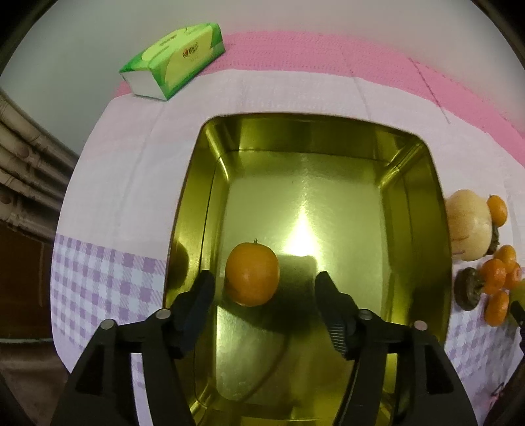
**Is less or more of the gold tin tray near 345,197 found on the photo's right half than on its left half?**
More.

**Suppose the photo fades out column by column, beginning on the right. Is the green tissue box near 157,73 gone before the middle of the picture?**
No.

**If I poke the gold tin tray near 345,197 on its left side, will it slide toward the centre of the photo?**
No.

